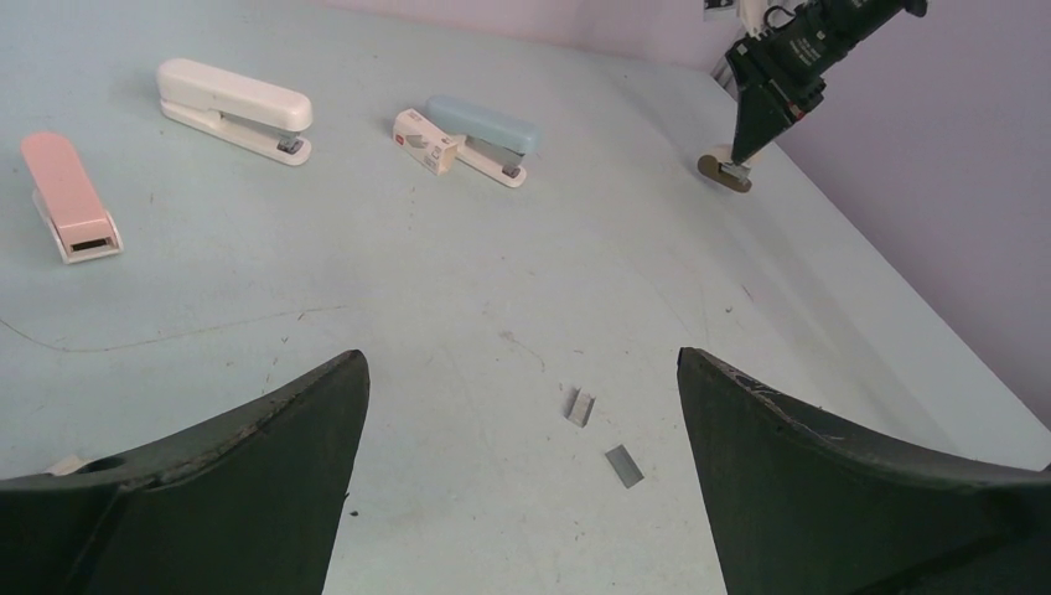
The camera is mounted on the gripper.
Operator: Width of the stapler at [238, 108] greater than 3 centimetres?
Robot: Yes
Operator: The stapler at [238, 108], length end to end? In cm, please.
Robot: 10.1 centimetres
Operator: Give me the depth of the stapler at [238, 108]. In cm, please.
Robot: 36.9 centimetres
